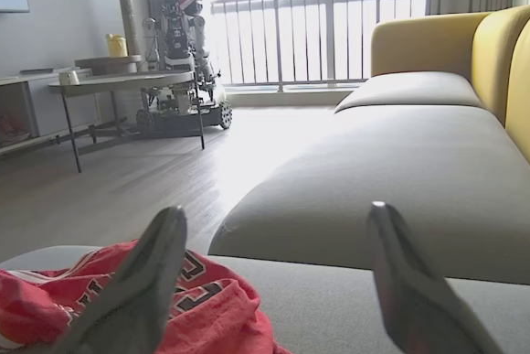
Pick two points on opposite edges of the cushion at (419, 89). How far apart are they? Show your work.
Actual size: about 47.7 cm
Edges: (354, 92), (472, 88)
Apparent size = sqrt((472 - 354)^2 + (92 - 88)^2) = 118 px
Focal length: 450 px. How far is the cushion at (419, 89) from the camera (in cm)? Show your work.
Depth = focal length * actual size / apparent size = 450 * 47.7 / 118 = 181.9 cm
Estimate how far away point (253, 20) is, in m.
3.771
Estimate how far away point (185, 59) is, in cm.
287.3
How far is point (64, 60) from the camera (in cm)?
299.5
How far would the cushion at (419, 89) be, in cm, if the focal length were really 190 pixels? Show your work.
Depth = focal length * actual size / apparent size = 190 * 47.7 / 118 = 76.8 cm
